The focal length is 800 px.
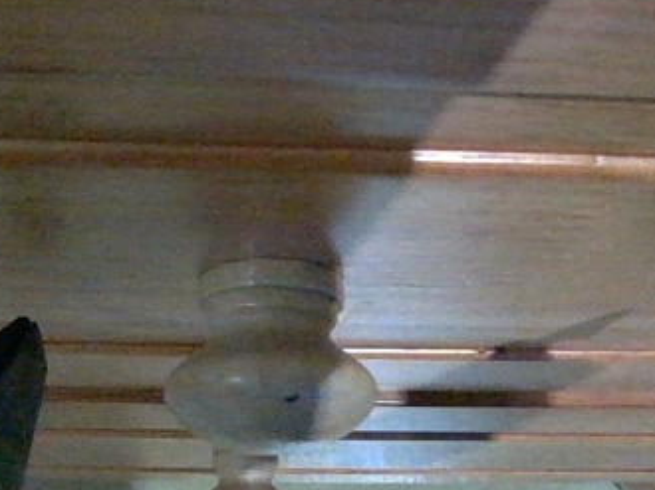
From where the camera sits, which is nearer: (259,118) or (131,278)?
(259,118)

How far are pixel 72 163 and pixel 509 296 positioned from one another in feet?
0.194

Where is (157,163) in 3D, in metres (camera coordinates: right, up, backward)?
(-0.015, 0.007, -0.070)

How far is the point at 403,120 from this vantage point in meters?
0.066

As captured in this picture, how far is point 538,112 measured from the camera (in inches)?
2.60

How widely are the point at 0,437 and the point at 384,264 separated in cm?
4.7

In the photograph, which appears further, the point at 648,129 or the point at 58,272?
the point at 58,272

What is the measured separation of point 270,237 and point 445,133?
0.025 meters

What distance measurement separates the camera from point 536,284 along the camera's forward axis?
0.328 feet

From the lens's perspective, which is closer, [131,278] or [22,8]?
[22,8]

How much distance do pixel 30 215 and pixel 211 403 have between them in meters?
0.029

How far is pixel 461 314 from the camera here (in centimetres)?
11.1

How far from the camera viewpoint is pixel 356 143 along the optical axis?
6.9 centimetres

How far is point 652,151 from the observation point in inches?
2.87

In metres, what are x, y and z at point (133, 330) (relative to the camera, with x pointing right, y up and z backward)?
(-0.028, -0.012, -0.113)

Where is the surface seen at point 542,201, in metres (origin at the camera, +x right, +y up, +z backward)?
(0.021, 0.004, -0.079)

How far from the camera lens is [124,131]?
0.066 meters

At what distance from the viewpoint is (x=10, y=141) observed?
6.7 centimetres

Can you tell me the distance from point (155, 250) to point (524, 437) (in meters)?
0.134

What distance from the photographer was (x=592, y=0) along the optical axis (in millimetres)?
55
